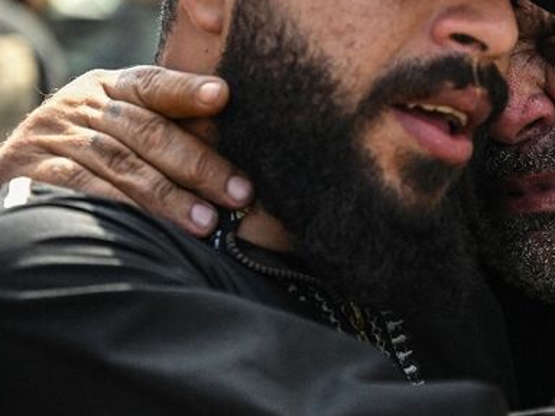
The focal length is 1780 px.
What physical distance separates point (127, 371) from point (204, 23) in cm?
64

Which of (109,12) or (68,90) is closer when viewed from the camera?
(68,90)

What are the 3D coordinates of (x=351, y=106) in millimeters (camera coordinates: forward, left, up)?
(2468, -103, 141)

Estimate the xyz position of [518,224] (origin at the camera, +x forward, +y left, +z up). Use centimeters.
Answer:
(293, -40, -3)

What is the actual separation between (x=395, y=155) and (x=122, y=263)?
45 cm

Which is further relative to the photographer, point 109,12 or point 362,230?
point 109,12

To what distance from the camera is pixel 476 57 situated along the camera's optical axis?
98.0 inches

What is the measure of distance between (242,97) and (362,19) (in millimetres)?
207

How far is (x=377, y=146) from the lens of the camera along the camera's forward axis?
2473 millimetres

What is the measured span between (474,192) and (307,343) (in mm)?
727

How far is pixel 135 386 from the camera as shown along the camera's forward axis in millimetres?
2165

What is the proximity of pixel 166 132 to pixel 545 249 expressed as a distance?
0.73 metres

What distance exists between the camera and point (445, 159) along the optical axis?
8.21 ft

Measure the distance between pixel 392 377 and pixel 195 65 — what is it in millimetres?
623

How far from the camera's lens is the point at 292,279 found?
2.56 meters

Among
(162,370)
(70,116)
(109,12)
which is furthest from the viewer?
(109,12)

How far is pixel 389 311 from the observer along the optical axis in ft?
8.74

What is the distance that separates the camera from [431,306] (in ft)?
8.51

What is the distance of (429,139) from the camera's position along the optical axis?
248cm

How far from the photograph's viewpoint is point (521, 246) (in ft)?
9.60

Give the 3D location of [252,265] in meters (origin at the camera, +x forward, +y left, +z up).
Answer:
(2.52, 0.04, -0.08)

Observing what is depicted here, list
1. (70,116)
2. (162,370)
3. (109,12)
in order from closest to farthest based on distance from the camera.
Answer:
(162,370) → (70,116) → (109,12)

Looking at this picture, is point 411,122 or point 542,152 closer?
point 411,122
